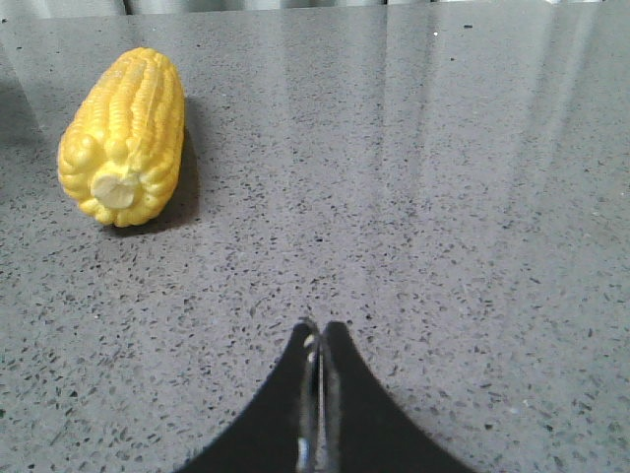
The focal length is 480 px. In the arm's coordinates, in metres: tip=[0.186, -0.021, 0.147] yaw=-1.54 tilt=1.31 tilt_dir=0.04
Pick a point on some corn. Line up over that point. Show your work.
Corn: pixel (124, 134)
Going straight down, the gripper lands at: (328, 446)
Offset right in the image ~ -0.079 m
Offset up in the image ~ 0.109 m
Image right, in the arm's axes = (cos(yaw), sin(yaw)) = (cos(-1.54), sin(-1.54)) = (0.031, -1.000)
Image up, in the arm's axes = (-sin(yaw), cos(yaw)) = (1.000, 0.031)
Move = offset right * image right + offset up * image up = -0.079 * (0.031, -1.000) + 0.109 * (1.000, 0.031) = (0.107, 0.082) m
New position = tip + move = (0.186, -0.021) + (0.107, 0.082) = (0.293, 0.061) m
Length of the move = sqrt(0.107**2 + 0.082**2) = 0.135 m
Lined up to begin with (within 0.02 m)? 0.135 >= 0.02, so no
